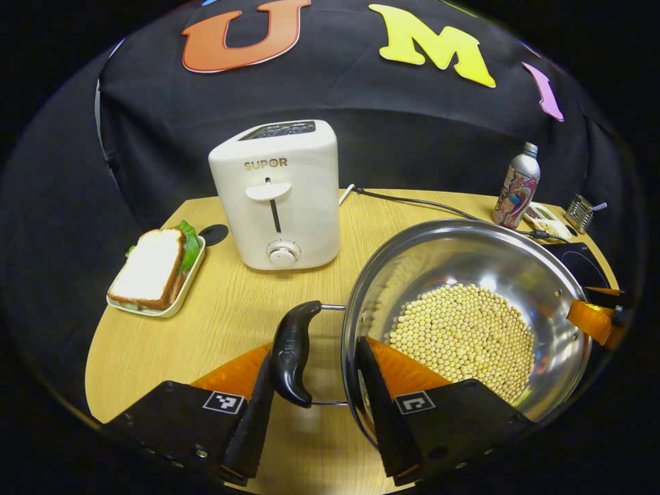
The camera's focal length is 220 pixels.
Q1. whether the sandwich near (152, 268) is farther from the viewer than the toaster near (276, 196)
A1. Yep.

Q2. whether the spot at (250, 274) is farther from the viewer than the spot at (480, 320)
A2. Yep.

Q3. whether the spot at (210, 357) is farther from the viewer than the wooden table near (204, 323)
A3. Nope.

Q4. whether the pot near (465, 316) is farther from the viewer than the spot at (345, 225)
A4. Nope.

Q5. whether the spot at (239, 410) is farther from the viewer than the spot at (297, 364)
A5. Nope.

